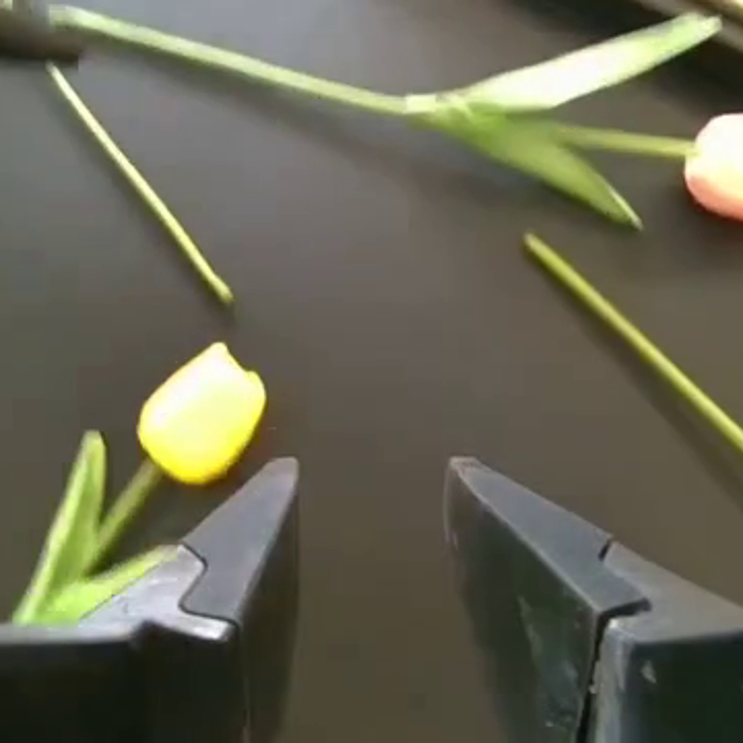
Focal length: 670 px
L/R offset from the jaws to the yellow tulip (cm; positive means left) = +5.1
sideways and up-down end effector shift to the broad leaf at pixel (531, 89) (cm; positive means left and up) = (-6.7, +6.7)
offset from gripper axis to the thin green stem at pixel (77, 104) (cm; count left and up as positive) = (+12.4, +6.3)
